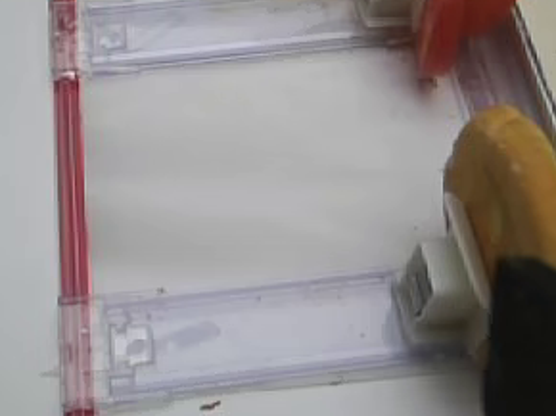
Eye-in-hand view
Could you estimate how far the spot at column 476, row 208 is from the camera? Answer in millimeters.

Approximately 297 mm

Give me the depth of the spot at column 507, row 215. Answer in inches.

Approximately 10.9 in

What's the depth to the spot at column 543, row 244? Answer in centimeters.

Approximately 25.6 cm

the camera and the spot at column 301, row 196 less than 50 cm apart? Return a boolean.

True

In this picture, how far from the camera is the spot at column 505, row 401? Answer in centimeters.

Approximately 12.1 cm

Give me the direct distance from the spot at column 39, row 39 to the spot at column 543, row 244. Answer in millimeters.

Approximately 233 mm

